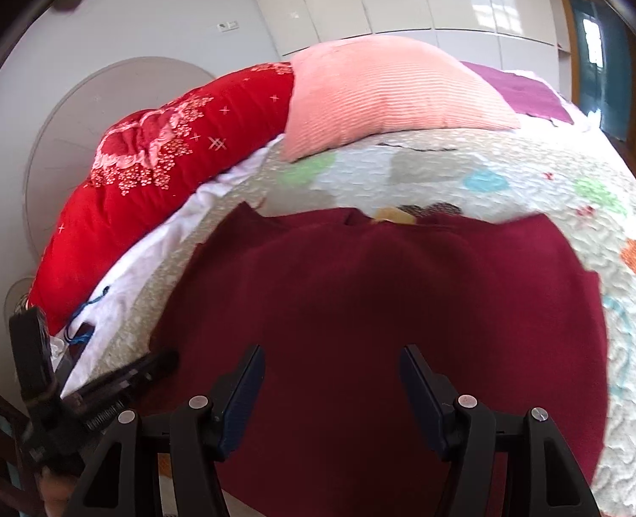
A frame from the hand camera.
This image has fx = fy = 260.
The garment near <368, 313> is at a depth of 167 millimeters.
The surface at <357, 385> lies at roughly 140 millimeters from the camera.
The segment joining the garment near <368, 313> and the surface at <427, 105> has a length of 353 millimeters.
The distance between the lens and the surface at <254, 484> is 113 millimeters.
The surface at <541, 379> lies at roughly 107 millimeters from the camera.
The surface at <324, 332> sits 167 millimeters from the camera.
